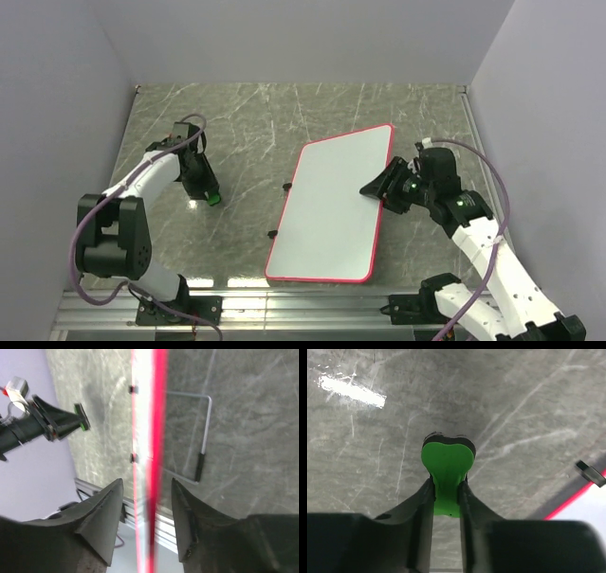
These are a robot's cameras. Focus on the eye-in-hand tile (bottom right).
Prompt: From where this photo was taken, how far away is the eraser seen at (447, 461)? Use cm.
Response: 12.1

